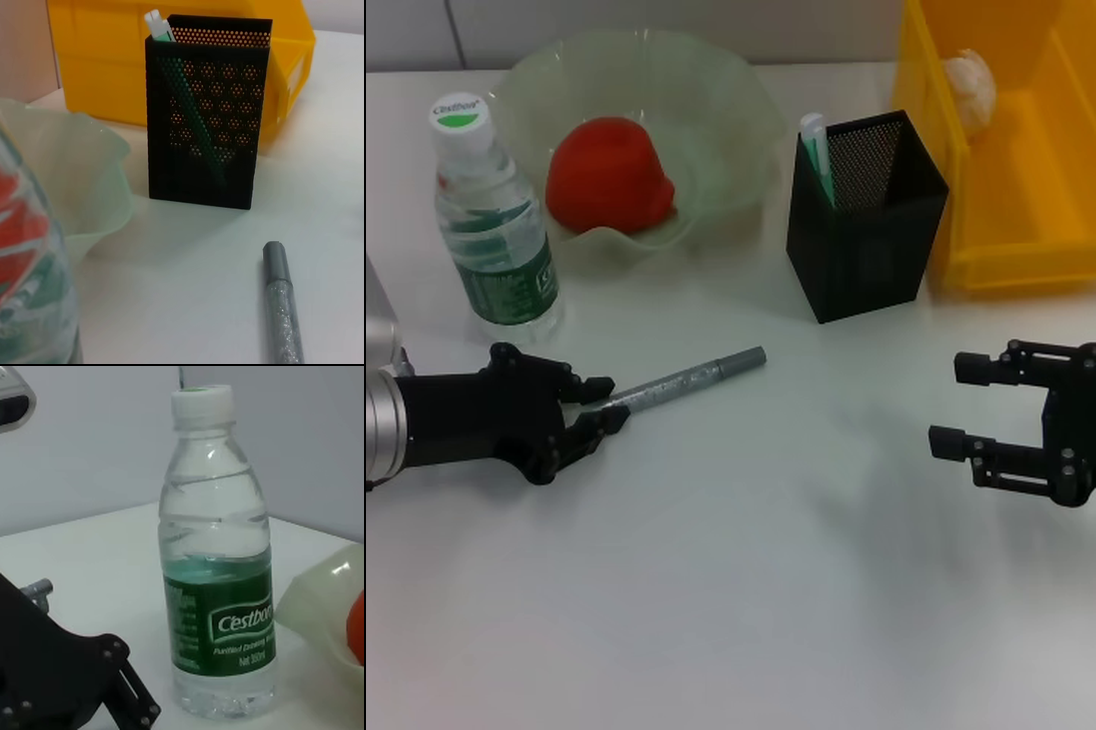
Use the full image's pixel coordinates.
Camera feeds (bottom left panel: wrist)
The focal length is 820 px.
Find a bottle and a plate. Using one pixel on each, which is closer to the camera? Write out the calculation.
Bottle: pixel (216, 578), depth ≈ 42.2 cm
Plate: pixel (332, 607), depth ≈ 49.6 cm
Compare the depths: 42.2 < 49.6
Closer: bottle
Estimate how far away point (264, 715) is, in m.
0.454
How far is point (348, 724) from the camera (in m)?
0.435
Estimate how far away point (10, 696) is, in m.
0.363
